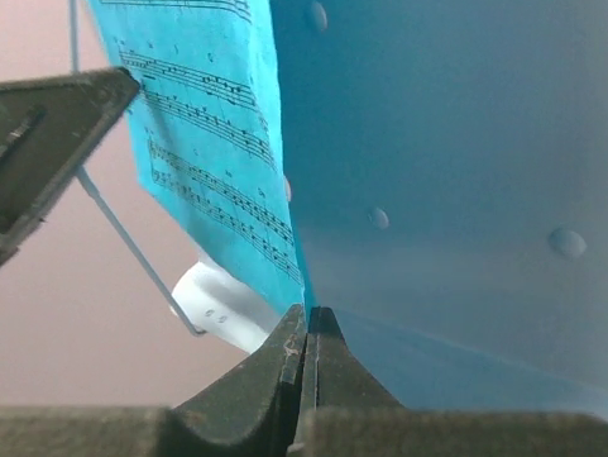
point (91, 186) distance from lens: 58.1 centimeters
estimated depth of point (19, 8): 52.5 centimeters
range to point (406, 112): 14.7 centimeters
